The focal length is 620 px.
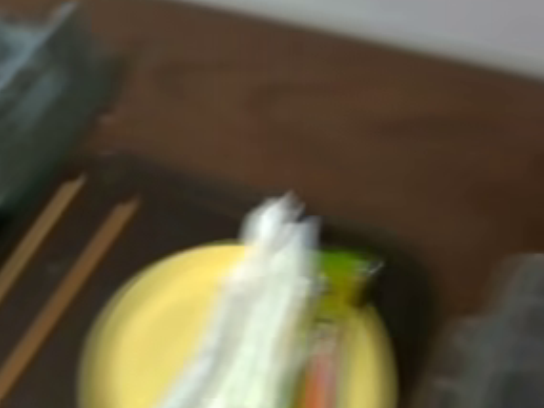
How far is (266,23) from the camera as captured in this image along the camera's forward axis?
601 mm

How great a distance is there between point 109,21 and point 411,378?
43.3 centimetres

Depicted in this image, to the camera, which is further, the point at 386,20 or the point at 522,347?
the point at 386,20

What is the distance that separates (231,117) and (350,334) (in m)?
0.221

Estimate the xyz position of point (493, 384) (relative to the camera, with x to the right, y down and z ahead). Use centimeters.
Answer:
(13.3, 11.1, 39.4)

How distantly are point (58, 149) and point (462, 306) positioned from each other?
324 millimetres

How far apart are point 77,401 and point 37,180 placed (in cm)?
18.3

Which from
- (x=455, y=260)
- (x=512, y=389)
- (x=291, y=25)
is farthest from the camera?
(x=291, y=25)

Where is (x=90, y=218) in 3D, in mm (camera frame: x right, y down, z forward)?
(-140, 11, 465)

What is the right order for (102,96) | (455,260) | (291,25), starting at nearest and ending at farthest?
(455,260)
(102,96)
(291,25)

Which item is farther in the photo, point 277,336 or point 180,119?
point 180,119

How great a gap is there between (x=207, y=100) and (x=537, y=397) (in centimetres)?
33.6

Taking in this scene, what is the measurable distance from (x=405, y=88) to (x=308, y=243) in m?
0.204

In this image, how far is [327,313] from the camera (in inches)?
16.08

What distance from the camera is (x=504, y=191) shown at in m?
0.490

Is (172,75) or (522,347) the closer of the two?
(522,347)

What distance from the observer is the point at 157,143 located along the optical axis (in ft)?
1.691

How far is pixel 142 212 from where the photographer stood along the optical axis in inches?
18.47

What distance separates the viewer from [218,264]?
0.429 m

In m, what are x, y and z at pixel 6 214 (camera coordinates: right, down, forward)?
(-0.202, 0.007, 0.448)

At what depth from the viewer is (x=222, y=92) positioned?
1.803 feet

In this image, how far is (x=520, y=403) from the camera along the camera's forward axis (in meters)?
0.387

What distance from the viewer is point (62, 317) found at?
0.415m
